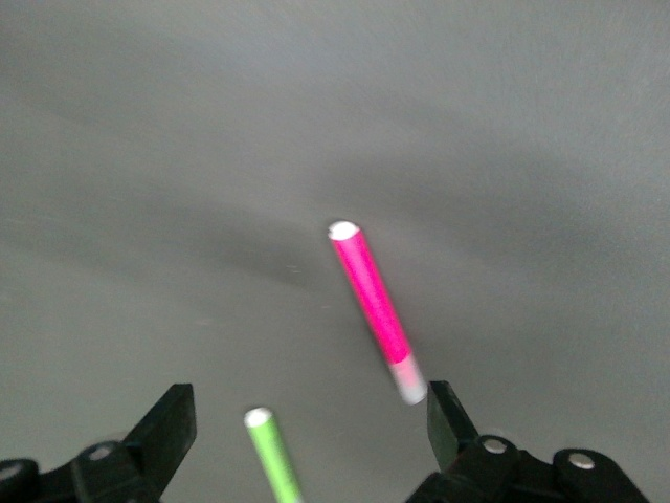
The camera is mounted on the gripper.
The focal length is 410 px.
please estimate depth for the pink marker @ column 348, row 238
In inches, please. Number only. 9.1
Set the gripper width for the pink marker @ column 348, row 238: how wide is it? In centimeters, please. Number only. 1.7
